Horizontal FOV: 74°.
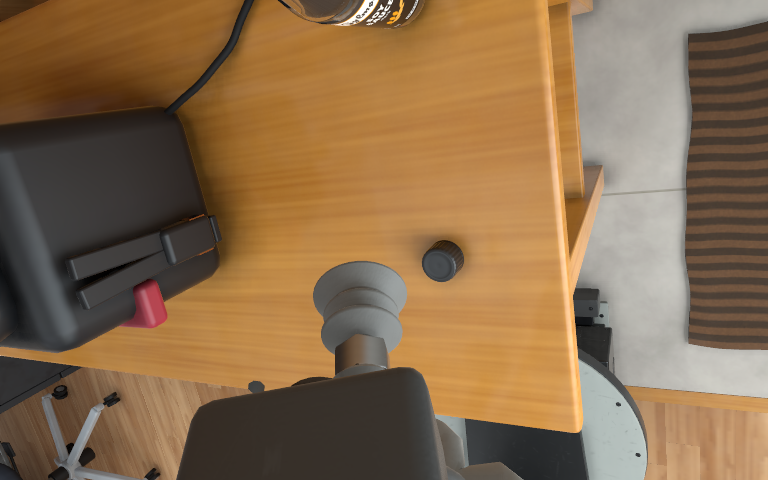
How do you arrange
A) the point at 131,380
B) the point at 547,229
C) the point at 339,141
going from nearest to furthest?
the point at 547,229, the point at 339,141, the point at 131,380

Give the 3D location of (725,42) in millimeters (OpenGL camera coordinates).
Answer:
(576, 333, -852)

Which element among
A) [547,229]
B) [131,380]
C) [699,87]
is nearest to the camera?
[547,229]

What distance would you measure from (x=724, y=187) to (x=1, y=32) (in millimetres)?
1097

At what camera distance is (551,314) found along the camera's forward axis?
1.168 feet

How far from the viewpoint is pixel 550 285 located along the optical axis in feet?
1.146

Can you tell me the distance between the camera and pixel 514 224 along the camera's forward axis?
13.64 inches

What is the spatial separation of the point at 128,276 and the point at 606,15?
92.0 centimetres

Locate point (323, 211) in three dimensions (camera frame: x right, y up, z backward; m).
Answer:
(-0.049, 0.023, -0.413)

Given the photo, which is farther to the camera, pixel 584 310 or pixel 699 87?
pixel 584 310

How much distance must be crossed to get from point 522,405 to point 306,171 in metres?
0.250

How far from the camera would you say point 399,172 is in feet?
1.220

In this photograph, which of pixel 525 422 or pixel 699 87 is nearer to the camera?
pixel 525 422

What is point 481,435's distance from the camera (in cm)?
101.9

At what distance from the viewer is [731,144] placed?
89.8 cm

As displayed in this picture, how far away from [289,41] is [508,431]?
33.97 inches

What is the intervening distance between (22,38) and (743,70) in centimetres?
103.6

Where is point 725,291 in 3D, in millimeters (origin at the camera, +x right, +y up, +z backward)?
(661, -100, -978)

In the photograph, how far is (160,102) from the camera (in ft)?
1.484

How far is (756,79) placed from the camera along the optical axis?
85.3 cm

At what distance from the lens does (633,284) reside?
41.44 inches

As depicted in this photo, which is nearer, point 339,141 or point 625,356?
point 339,141
